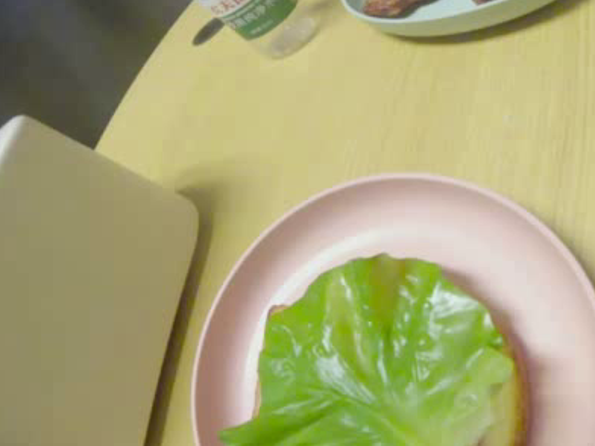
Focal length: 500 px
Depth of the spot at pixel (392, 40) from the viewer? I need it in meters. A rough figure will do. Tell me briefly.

The range from the camera to the spot at pixel (392, 40) is 0.35 meters.

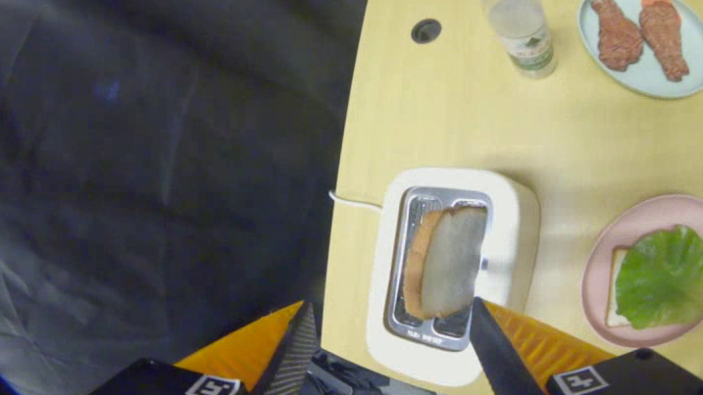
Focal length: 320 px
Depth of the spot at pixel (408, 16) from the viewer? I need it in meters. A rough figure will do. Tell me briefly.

The range from the camera to the spot at pixel (408, 16) is 0.50 meters.

